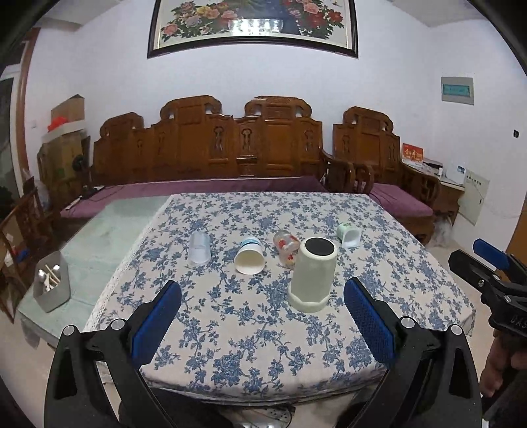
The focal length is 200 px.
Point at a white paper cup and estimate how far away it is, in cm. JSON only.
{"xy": [249, 262], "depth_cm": 46.4}
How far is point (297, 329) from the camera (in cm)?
34.0
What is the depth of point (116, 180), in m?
1.486
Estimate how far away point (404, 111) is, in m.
1.382
